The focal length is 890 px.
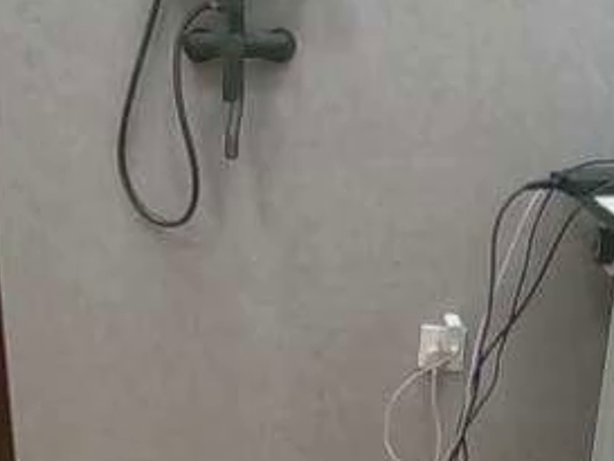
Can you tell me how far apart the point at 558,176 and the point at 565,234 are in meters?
0.263

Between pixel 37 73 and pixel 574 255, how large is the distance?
1030 millimetres

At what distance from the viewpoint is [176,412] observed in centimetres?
174.4

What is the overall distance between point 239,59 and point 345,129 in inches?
9.74

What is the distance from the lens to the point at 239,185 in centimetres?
163.4

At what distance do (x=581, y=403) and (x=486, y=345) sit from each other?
220mm

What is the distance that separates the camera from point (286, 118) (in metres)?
1.603

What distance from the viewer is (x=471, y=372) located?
5.595ft

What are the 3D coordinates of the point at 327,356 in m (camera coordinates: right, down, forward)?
(0.039, 0.246, 1.706)

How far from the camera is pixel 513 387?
1.703 metres

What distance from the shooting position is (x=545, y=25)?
1.551m

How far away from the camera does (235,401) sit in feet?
5.690

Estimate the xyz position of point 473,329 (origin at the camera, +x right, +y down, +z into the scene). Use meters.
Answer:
(0.315, 0.190, 1.684)

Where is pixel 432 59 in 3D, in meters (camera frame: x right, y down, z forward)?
(0.218, -0.294, 1.570)

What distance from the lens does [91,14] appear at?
1573 millimetres

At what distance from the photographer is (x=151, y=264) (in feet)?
5.492

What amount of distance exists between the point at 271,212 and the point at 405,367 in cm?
39.8

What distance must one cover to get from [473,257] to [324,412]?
42.0 centimetres
